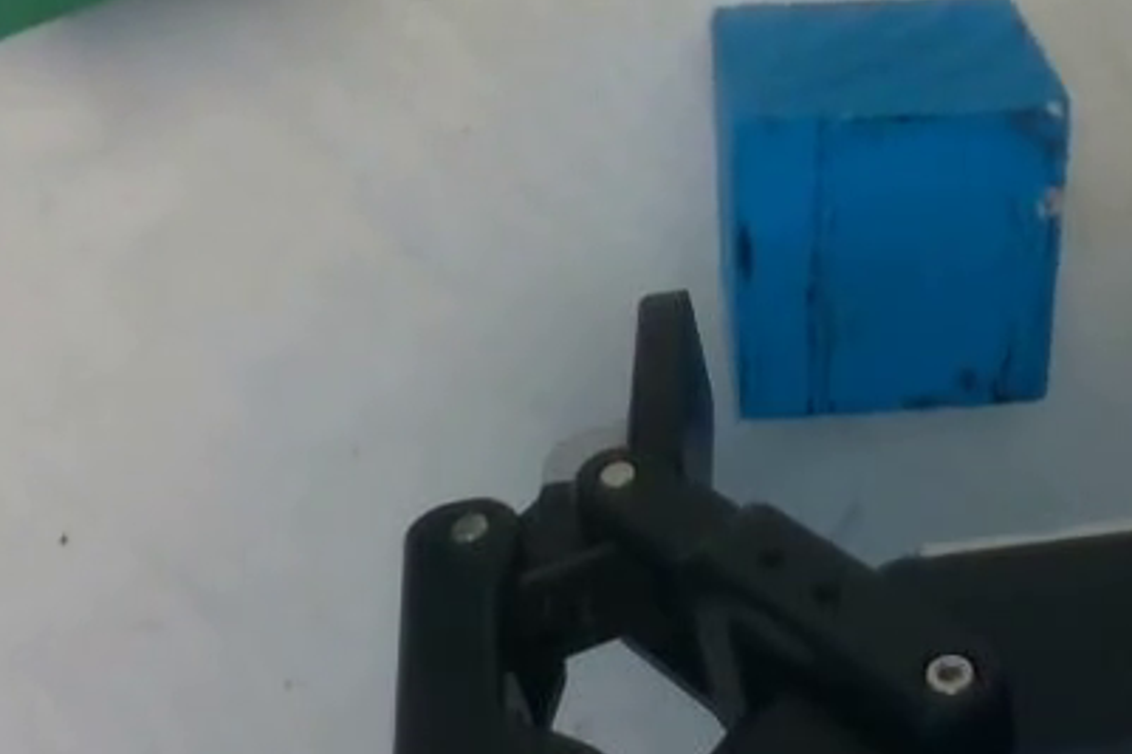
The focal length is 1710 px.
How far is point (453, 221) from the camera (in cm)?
29.7
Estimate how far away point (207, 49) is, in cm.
27.7
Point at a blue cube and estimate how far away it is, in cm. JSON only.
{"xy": [887, 131], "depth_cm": 24.1}
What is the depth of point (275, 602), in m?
0.339
